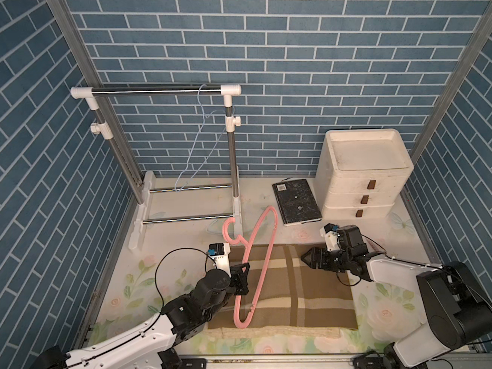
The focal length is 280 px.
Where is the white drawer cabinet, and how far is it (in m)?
(362, 173), 0.904 m
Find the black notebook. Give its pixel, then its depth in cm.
(297, 203), 111.2 cm
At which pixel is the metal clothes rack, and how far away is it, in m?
(143, 188), 1.142 m
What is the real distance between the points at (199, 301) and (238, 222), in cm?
45.7
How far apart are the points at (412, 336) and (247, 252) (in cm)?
44.8
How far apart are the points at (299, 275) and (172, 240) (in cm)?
48.2
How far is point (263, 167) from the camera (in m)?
1.233
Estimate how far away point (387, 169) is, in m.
0.916
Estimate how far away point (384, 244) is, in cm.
102.2
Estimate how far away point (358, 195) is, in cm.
98.1
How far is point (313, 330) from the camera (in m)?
0.817
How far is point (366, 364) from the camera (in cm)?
76.1
